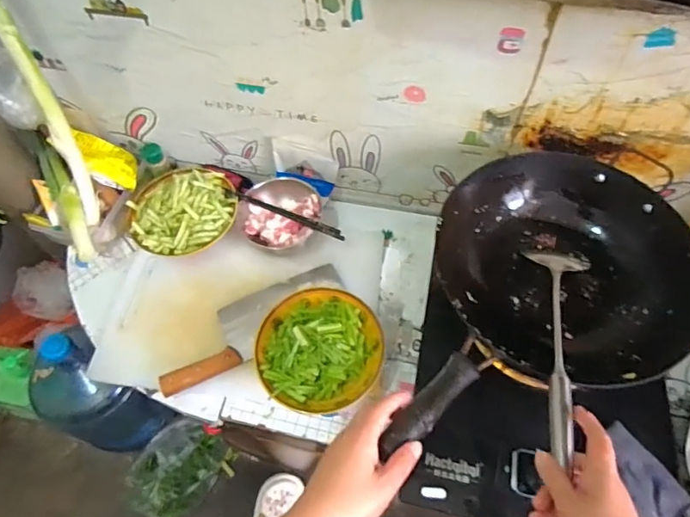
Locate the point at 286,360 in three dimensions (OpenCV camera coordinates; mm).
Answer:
(-85, 142, 698)

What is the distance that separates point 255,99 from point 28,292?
1053 millimetres

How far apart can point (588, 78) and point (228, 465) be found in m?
1.283

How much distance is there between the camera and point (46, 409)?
111.1 centimetres

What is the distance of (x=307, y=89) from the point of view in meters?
0.732

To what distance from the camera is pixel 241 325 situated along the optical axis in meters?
0.815

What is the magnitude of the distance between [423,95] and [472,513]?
649 mm

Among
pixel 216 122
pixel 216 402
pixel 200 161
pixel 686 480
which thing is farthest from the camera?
pixel 200 161

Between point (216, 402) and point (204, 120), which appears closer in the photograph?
point (216, 402)

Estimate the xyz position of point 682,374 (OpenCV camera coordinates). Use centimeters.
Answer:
(52.4, 17.7, 76.1)

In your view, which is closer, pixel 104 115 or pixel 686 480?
pixel 686 480

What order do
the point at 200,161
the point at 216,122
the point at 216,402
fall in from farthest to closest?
the point at 200,161
the point at 216,122
the point at 216,402

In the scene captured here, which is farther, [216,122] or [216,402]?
[216,122]

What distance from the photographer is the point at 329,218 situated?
920 millimetres

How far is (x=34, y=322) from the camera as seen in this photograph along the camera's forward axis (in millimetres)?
1408

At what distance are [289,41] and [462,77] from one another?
0.251 m

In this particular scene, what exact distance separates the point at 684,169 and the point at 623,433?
377mm

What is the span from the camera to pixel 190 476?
4.211ft

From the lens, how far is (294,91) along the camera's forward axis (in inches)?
29.11

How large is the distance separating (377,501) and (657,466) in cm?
41.0

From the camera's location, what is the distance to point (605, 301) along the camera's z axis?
660mm

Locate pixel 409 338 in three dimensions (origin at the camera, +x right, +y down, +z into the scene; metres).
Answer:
(0.107, 0.130, 0.813)

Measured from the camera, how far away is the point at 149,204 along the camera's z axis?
33.31 inches
